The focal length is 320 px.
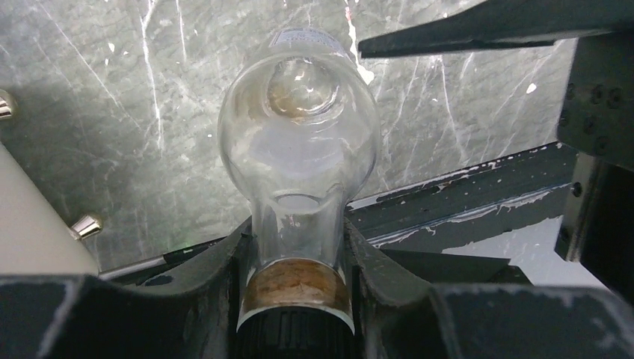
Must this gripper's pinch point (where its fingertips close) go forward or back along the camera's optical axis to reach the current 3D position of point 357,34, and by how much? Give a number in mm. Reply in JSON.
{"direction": "forward", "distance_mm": 127}

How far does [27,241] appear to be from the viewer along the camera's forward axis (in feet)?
0.706

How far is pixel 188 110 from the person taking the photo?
0.288m

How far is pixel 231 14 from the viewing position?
0.256 m

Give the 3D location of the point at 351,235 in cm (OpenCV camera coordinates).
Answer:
(1.2, 1.9, 11.2)

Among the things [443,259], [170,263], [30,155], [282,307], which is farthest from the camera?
[170,263]

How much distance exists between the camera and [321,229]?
111mm

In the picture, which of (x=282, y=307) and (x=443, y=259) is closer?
(x=282, y=307)

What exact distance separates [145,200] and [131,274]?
10.5cm

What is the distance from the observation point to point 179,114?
28.9cm

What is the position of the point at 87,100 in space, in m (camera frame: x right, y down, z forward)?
(-0.195, -0.069, 0.272)

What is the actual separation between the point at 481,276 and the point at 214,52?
251 millimetres

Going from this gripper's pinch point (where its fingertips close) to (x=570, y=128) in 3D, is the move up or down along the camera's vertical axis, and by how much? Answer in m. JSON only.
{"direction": "up", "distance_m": 0.037}

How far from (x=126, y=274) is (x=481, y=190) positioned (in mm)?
426

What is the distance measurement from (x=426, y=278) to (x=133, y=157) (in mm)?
282

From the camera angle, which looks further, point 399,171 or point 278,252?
point 399,171

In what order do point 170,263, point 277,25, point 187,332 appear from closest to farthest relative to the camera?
1. point 187,332
2. point 277,25
3. point 170,263

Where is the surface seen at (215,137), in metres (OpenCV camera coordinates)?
(-0.095, -0.042, 0.305)

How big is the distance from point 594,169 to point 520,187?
306 mm

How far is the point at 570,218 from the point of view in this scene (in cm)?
12.6

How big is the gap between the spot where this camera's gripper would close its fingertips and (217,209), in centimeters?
21.9

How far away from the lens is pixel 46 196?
310mm

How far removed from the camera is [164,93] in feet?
0.912

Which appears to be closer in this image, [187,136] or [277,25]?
[277,25]

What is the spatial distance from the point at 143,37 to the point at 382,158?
242 mm

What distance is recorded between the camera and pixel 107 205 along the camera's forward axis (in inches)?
12.74

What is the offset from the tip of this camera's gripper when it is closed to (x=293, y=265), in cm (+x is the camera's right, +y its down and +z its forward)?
(-0.1, 0.9, -4.6)
